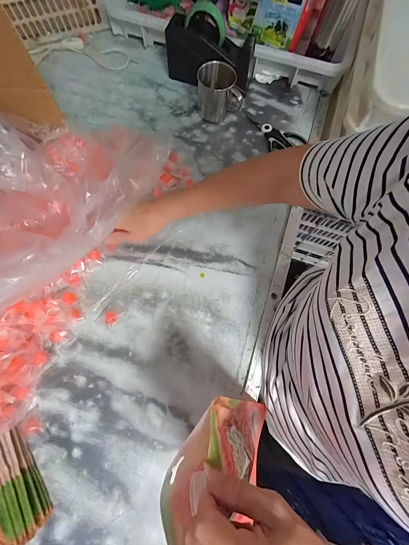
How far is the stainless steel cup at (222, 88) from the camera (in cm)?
51.9
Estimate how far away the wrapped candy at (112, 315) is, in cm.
39.7
